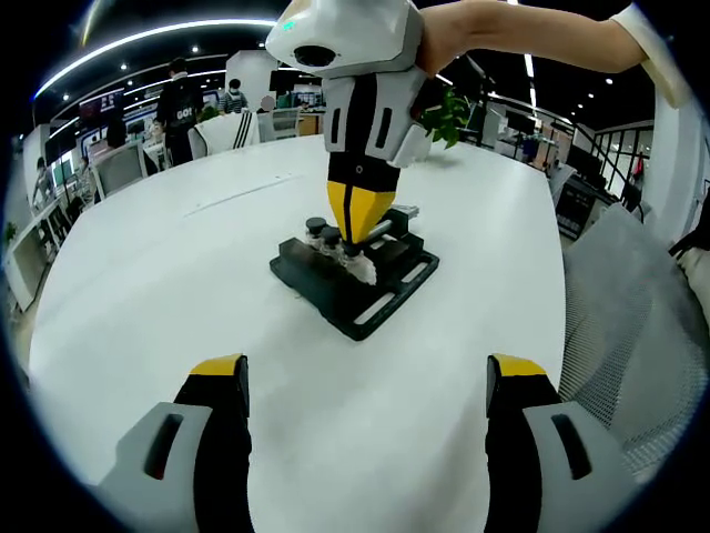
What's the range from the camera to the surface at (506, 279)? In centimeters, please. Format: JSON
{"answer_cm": 26.1}
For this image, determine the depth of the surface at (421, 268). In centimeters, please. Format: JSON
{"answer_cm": 26.5}
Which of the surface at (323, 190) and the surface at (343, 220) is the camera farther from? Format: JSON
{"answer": "surface at (323, 190)"}
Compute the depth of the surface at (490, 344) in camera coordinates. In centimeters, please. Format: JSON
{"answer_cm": 18.1}
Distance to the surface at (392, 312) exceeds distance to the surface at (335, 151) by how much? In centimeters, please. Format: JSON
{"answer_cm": 5.0}
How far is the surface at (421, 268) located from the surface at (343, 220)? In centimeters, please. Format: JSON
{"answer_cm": 13.0}
